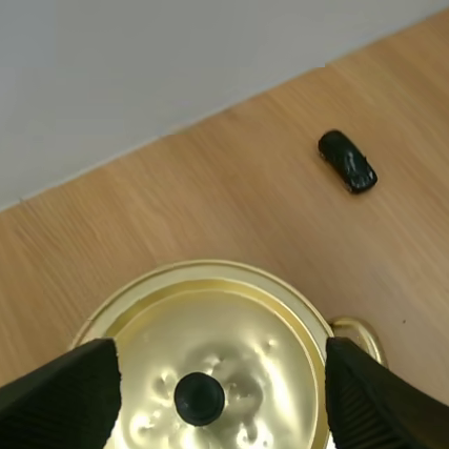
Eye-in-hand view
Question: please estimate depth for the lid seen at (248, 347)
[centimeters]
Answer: 24.3 centimeters

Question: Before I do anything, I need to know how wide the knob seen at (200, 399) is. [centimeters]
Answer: 2.5 centimeters

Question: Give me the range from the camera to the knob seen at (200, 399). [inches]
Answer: 8.1 inches

